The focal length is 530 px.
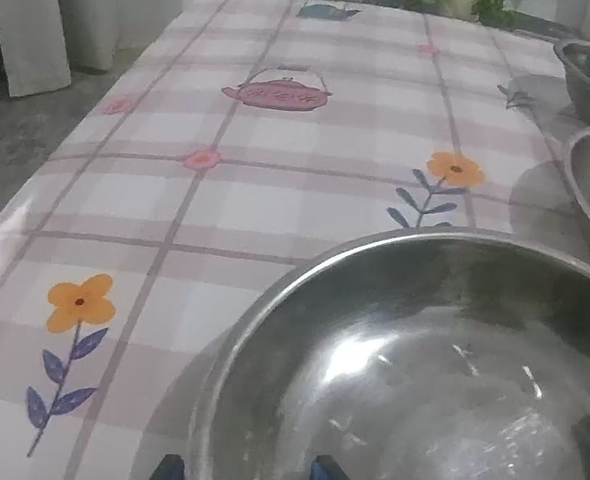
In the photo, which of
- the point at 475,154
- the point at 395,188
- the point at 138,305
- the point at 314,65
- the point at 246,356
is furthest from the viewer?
the point at 314,65

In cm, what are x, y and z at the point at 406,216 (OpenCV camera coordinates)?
(5.7, -1.3, 26.6)

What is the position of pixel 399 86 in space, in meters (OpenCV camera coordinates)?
(0.081, -0.120, 0.388)

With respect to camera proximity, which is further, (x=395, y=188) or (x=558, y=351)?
(x=395, y=188)

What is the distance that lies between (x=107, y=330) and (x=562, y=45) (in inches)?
16.64

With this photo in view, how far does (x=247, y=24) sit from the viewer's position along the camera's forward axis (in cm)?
49.0

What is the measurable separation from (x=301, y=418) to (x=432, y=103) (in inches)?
11.11

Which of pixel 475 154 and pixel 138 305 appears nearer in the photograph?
pixel 138 305

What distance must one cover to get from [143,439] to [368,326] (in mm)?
89

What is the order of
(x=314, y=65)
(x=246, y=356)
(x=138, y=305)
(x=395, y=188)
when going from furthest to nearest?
1. (x=314, y=65)
2. (x=395, y=188)
3. (x=138, y=305)
4. (x=246, y=356)

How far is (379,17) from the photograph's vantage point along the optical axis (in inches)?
20.85

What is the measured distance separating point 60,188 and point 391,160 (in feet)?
0.625

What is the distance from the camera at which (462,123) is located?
0.352 metres

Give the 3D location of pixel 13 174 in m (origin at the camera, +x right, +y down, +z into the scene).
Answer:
(-0.677, -0.188, 1.148)

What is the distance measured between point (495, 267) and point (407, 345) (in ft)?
0.153

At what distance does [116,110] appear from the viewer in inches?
13.76

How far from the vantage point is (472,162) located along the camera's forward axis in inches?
12.29

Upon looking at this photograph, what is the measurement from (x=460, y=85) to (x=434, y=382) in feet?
0.991

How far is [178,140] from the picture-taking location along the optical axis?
1.035ft

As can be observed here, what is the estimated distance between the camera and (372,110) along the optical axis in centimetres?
35.4

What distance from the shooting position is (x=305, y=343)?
174 millimetres

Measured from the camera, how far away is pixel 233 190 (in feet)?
0.905

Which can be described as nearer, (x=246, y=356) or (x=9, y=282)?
(x=246, y=356)
